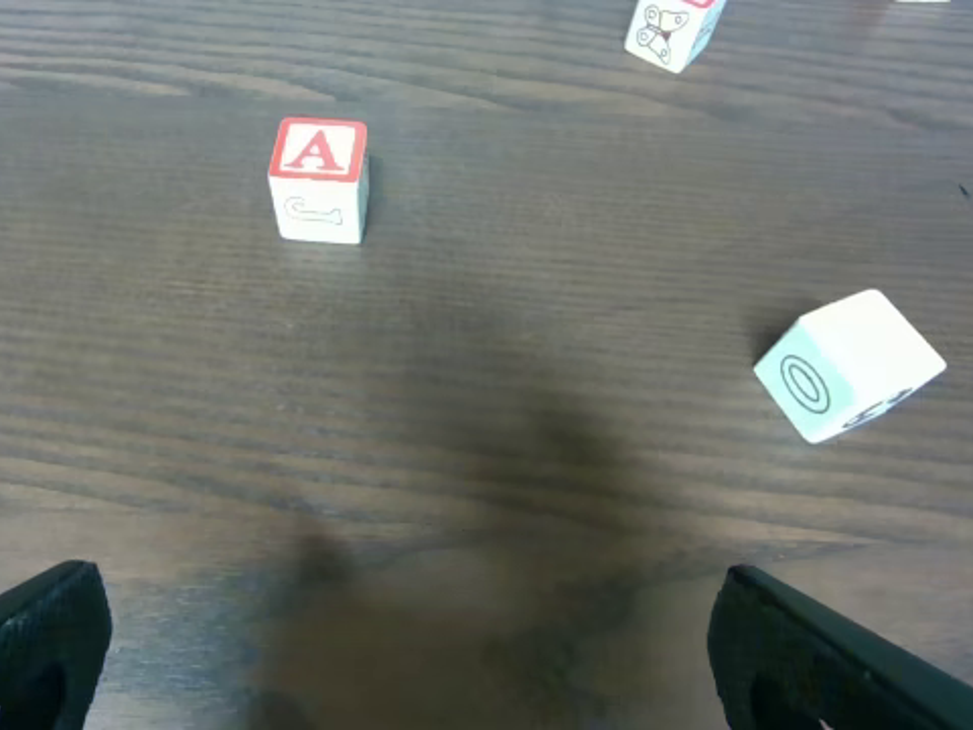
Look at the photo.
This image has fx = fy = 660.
approach-axis distance from the fingertips to the block at 852,361 ... 94mm.
left/right shift for the cube at 671,29 ... Right: 115mm.
EE-frame vertical error the cube at 671,29 ... Up: 79mm.
